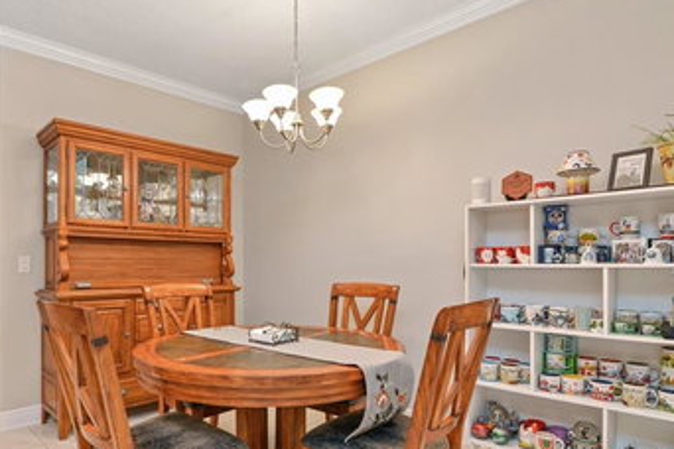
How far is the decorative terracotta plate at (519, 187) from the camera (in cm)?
233.1
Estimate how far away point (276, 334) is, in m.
2.159
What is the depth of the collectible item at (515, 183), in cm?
233.1
